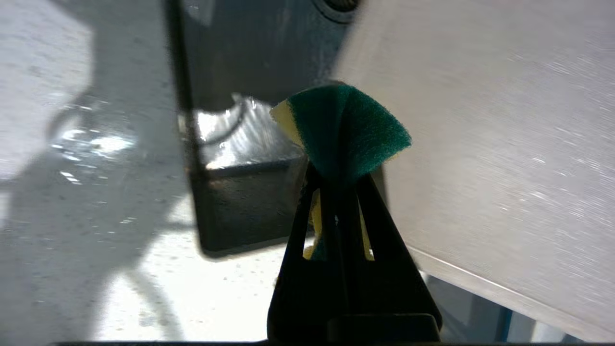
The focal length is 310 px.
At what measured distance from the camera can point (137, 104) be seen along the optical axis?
0.717 feet

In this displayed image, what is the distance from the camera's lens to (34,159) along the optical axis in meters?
0.205

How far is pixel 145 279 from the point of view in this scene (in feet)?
0.815

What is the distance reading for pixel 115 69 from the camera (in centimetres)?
20.9

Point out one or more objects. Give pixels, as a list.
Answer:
- sponge [343,129]

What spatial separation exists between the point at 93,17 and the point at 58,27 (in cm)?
2.1

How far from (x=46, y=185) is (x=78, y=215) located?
0.028 meters

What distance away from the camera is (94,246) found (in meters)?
0.230

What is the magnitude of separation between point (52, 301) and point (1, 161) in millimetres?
107

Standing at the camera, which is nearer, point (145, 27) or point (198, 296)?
point (145, 27)

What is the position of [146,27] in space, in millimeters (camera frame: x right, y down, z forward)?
(-110, -103, 211)

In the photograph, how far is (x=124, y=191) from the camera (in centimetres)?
22.8

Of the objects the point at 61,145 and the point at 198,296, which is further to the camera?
the point at 198,296

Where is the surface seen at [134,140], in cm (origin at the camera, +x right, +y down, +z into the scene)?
(-12.5, -2.7, 22.3)

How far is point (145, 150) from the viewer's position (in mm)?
227

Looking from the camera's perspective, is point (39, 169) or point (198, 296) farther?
point (198, 296)

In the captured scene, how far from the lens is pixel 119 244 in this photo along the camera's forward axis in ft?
0.773

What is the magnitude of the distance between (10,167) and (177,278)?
13.6 cm
